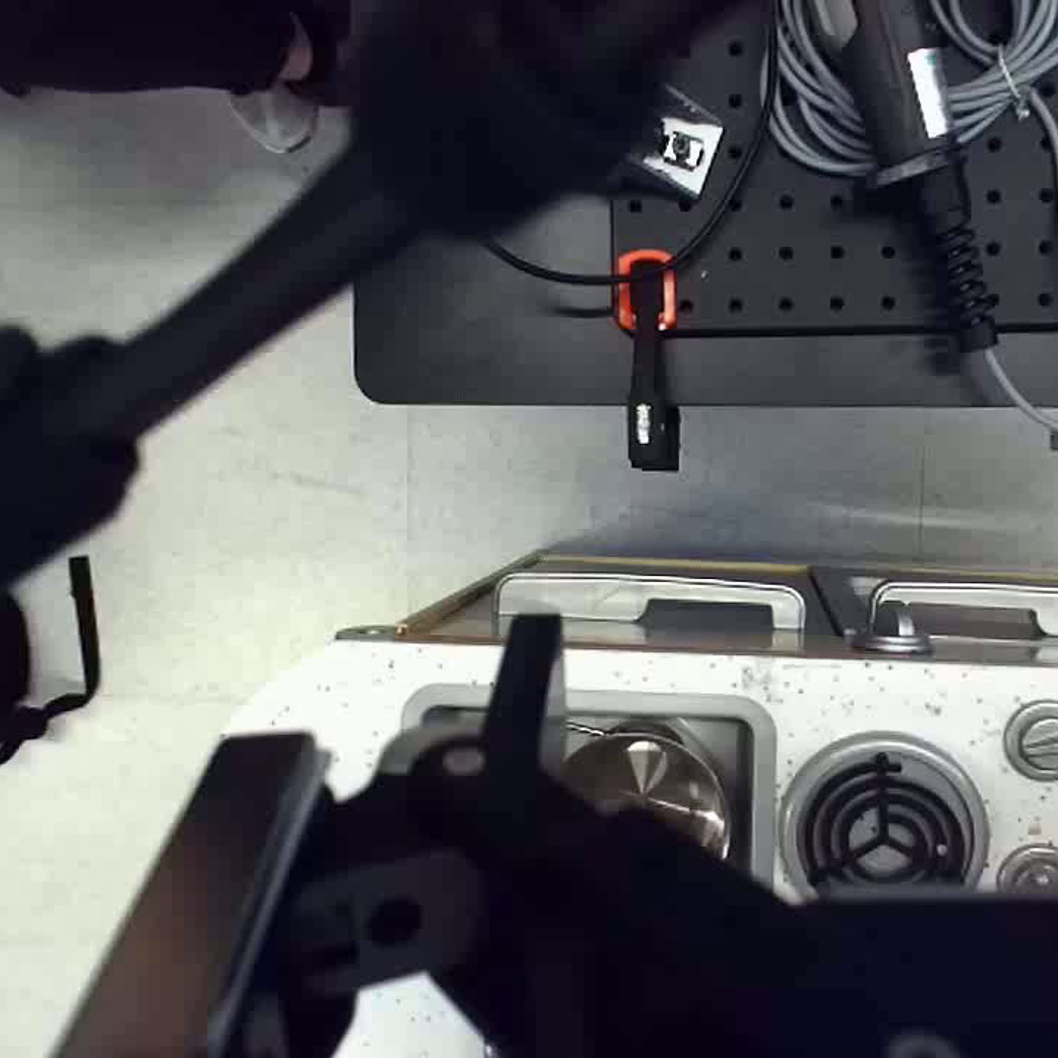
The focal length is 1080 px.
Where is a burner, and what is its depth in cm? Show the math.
Position in the image: (883, 810)
Opposite edges: (783, 817), (981, 806)
Size in pixels = √((981 - 783)² + (817 - 806)²) = 198 px
True size ≈ 13.2 cm
Distance from the camera = focal length × true size / size in pixels = 1080 × 13.2 / 198 = 72.0 cm
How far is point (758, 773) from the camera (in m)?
0.733
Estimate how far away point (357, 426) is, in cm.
135.9
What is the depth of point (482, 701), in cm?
73.6
